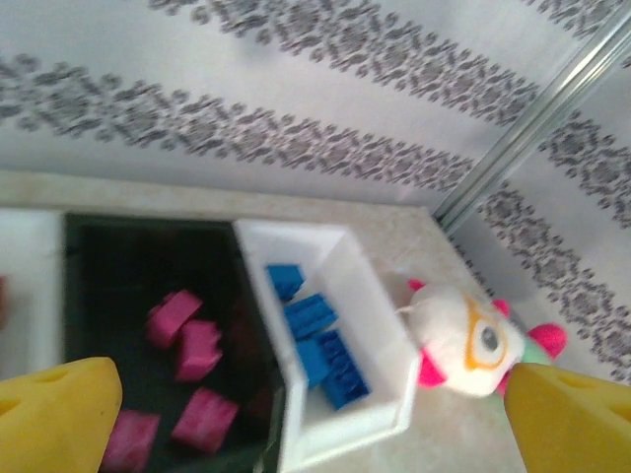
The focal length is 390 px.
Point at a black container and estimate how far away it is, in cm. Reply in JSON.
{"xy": [125, 263], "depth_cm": 29.1}
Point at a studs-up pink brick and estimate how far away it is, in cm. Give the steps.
Position in the image: (168, 317)
Edge pixels: (150, 341), (188, 292)
Span in the image = sqrt((188 - 150)^2 + (341 - 292)^2) = 62 px
Physical span: about 4.6 cm
Depth = focal length * physical span / span in the image = 390 * 4.6 / 62 = 28.9 cm
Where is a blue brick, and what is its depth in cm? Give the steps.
Position in the image: (345, 386)
Edge pixels: (319, 334), (352, 401)
Span in the image = sqrt((352 - 319)^2 + (401 - 334)^2) = 75 px
Physical span: about 6.2 cm
Depth = focal length * physical span / span in the image = 390 * 6.2 / 75 = 32.2 cm
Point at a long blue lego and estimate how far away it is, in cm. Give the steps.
Position in the image: (310, 315)
Edge pixels: (302, 300), (318, 331)
Span in the image = sqrt((318 - 302)^2 + (331 - 300)^2) = 35 px
Physical span: about 3.2 cm
Depth = focal length * physical span / span in the image = 390 * 3.2 / 35 = 35.7 cm
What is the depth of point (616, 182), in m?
0.493
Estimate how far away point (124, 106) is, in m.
0.354
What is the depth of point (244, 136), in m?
0.429
